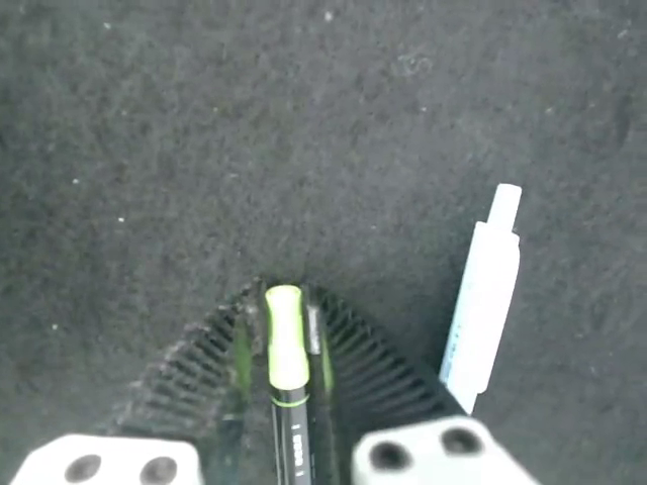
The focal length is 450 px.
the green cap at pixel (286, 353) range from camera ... 12.4 cm
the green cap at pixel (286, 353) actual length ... 2.9 cm
